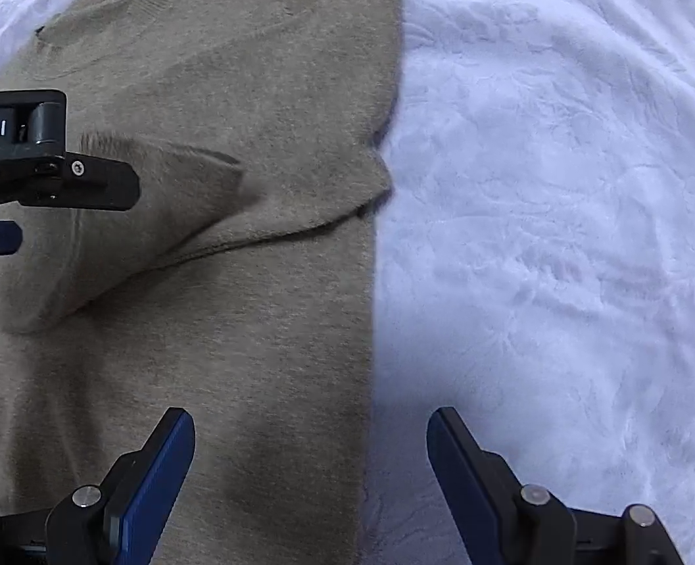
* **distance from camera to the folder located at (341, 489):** not in the image
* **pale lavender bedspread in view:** true
